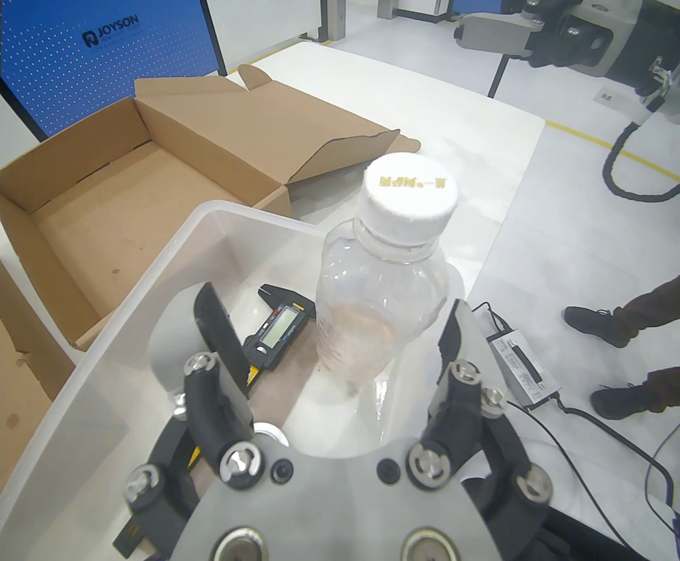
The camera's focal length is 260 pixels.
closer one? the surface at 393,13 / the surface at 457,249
The surface at 457,249
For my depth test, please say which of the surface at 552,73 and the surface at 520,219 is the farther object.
The surface at 552,73
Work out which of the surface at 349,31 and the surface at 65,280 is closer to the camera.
The surface at 65,280
